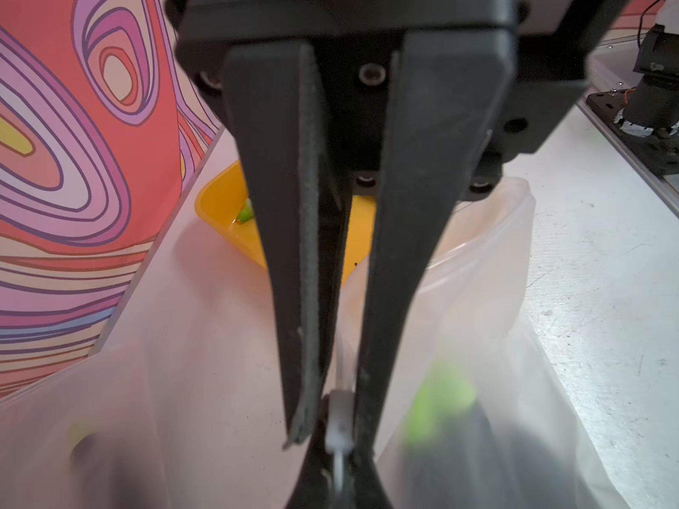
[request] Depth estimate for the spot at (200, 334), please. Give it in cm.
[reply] approximately 34.3 centimetres
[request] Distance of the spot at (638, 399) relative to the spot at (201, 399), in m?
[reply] approximately 0.398 metres
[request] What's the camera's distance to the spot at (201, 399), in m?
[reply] approximately 0.296 metres
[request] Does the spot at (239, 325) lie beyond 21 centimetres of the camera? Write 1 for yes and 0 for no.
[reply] 1
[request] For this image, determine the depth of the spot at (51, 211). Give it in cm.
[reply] approximately 34.6 centimetres
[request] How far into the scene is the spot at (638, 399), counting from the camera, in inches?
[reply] approximately 9.5 inches
